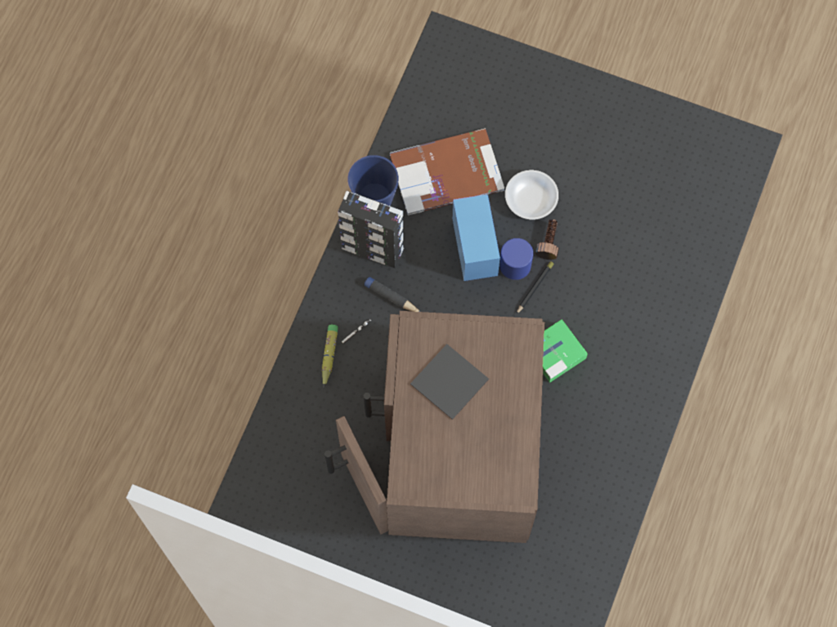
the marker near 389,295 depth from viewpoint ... 298 cm
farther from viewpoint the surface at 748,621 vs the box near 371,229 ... the surface at 748,621
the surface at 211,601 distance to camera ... 305 cm
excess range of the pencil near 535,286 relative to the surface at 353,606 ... 53 cm
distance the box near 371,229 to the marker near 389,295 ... 15 cm
